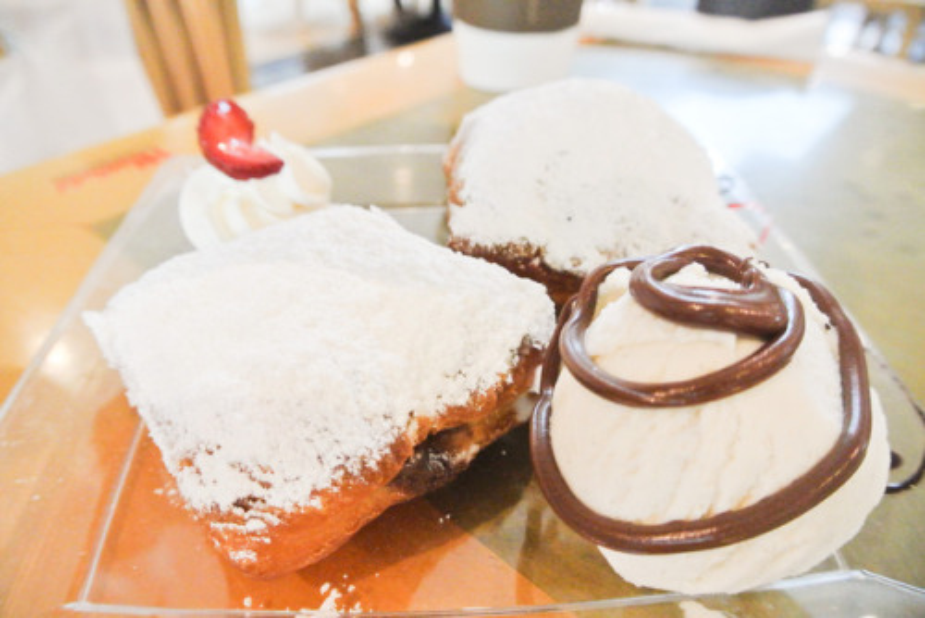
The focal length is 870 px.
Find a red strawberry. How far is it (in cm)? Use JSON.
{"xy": [234, 141], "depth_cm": 26.8}
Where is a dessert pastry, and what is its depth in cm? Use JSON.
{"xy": [319, 376], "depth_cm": 17.2}
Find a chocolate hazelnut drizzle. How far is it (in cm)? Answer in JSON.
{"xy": [709, 387], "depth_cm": 15.0}
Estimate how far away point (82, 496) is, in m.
0.195
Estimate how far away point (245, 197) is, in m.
0.270
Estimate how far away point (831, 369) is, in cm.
16.3
